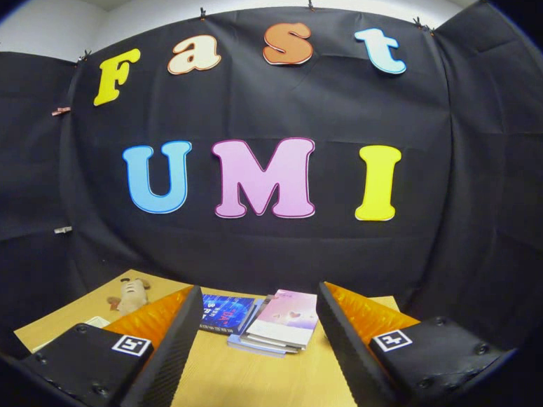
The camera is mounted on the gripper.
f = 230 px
What's the distance from my viewpoint to the spot at (163, 176)?
A. 32 inches
B. 16 inches
C. 22 inches
D. 11 inches
Answer:
A
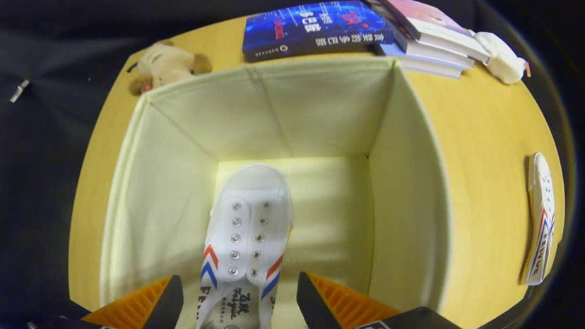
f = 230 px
What's the distance from my viewpoint to the spot at (389, 58)?
A. 5 inches
B. 8 inches
Answer:
A
